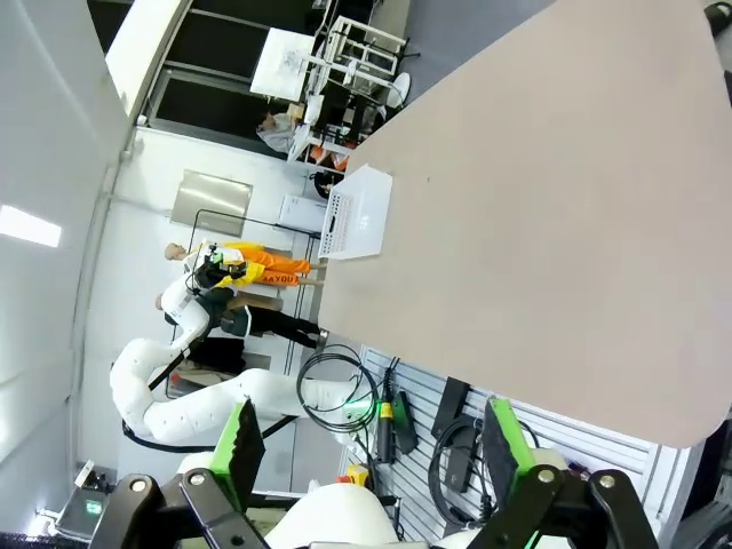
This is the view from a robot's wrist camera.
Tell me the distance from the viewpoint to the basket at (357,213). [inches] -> 42.9 in
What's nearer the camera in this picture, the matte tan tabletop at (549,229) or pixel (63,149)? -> the matte tan tabletop at (549,229)
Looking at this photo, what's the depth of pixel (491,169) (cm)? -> 61.0 cm
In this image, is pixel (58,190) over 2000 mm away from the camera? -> yes
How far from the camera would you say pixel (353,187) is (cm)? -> 112.7 cm
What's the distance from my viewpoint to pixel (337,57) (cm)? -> 314.2 cm
